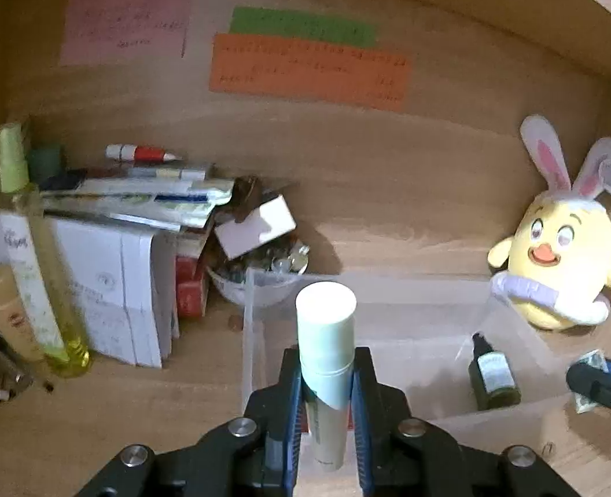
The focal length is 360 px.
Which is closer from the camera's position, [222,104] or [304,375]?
[304,375]

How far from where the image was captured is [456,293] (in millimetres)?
340

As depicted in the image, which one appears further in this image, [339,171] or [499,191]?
[499,191]

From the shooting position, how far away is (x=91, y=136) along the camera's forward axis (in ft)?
1.08

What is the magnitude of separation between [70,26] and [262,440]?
42.2 centimetres

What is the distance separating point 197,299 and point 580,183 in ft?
1.59

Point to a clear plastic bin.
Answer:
(251, 336)

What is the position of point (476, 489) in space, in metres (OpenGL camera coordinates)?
(0.035, -0.050, -0.055)

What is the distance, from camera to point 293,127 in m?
0.36

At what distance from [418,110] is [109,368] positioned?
1.367 feet

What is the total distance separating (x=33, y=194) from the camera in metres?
0.20

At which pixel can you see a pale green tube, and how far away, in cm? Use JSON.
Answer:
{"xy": [326, 347], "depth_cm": 9.4}

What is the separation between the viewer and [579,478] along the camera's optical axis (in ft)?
0.66

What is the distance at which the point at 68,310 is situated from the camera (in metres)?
0.25

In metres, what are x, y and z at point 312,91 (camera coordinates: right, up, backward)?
(0.006, 0.165, -0.348)

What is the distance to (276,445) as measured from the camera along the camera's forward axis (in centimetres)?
7.1

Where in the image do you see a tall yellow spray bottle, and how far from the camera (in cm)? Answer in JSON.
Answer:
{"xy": [31, 255], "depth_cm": 20.0}

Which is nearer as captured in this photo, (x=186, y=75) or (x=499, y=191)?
(x=186, y=75)

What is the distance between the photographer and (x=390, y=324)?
0.35 metres

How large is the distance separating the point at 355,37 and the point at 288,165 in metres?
0.16
